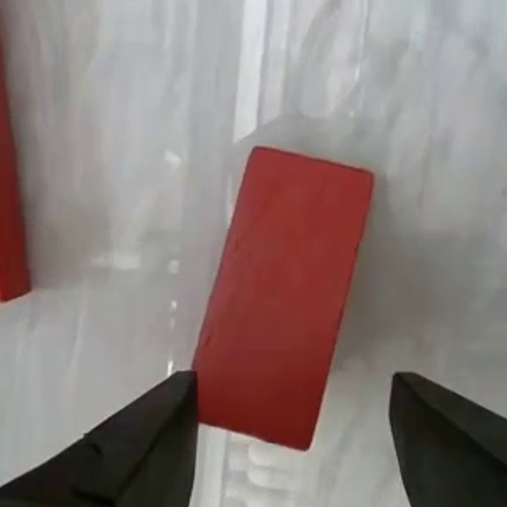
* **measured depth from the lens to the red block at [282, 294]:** 4.5 inches
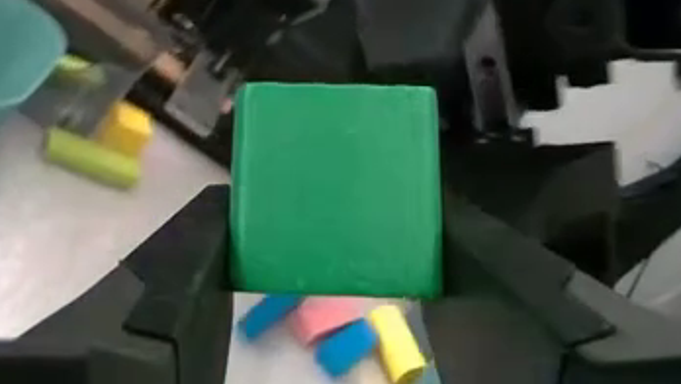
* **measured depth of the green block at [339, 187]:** 3.2 inches
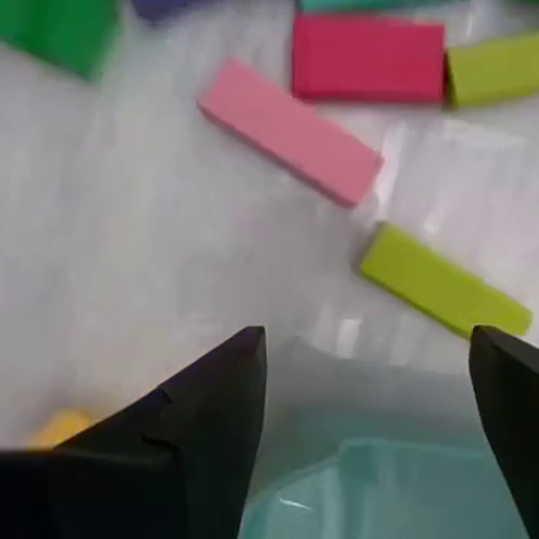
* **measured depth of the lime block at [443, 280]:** 8.0 inches
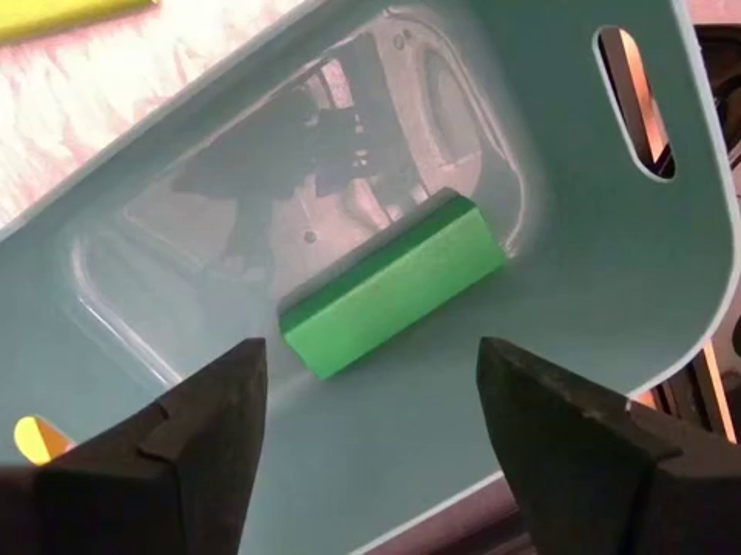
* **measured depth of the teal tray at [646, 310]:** 6.1 inches
